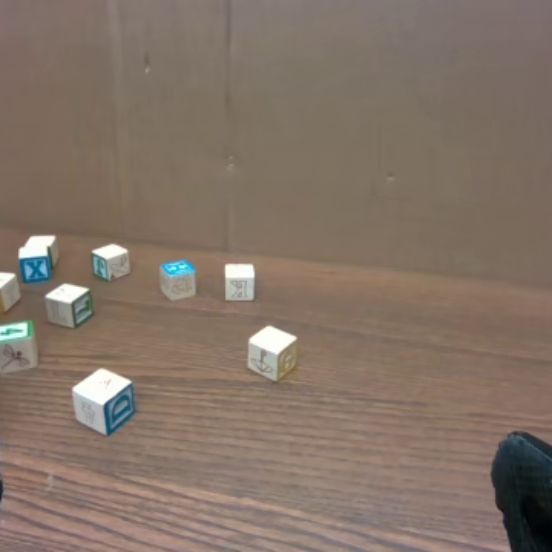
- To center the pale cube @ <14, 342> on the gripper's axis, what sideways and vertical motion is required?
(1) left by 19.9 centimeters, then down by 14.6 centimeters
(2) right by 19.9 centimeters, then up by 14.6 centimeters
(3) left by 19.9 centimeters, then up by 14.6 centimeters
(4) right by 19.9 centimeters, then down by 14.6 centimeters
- (1)
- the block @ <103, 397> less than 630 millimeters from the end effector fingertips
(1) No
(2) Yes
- (2)
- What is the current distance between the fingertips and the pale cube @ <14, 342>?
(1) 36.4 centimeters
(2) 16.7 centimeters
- (1)
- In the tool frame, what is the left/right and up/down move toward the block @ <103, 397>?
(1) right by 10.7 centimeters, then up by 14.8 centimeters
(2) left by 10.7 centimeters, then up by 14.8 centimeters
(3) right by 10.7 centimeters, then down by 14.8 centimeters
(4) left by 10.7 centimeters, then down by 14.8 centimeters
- (4)
